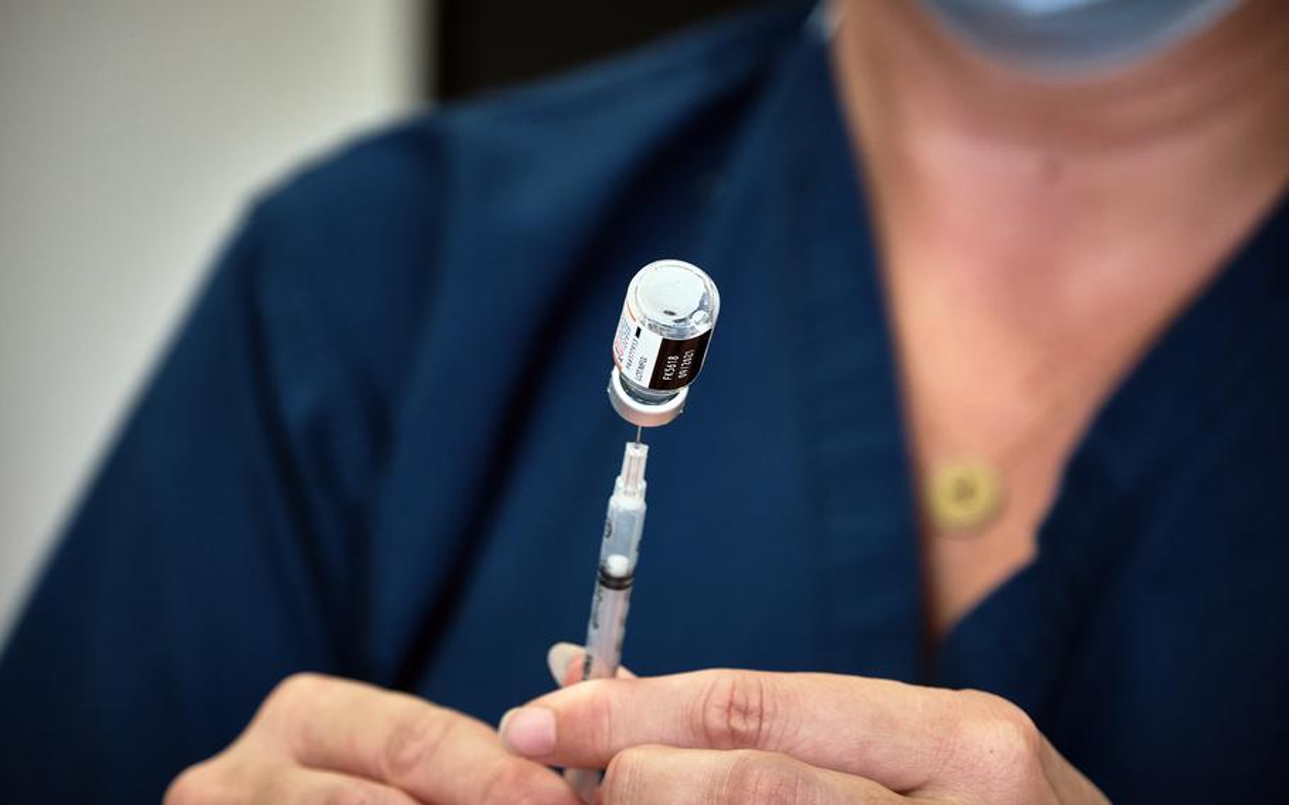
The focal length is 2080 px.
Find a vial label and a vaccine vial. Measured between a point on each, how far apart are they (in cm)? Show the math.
Vial label: pixel (656, 355), depth: about 37.3 cm
Vaccine vial: pixel (662, 340), depth: about 37.1 cm
Difference in the image plane: about 0.3 cm
Depth difference = 37.3 - 37.1 = 0.2 cm
Straight-line distance = sqrt(difference in the image plane^2 + depth difference^2) = sqrt(0.3^2 + 0.2^2) = 0.4 cm
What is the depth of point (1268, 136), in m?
0.542
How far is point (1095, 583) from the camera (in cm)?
49.3
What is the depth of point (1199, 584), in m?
0.483
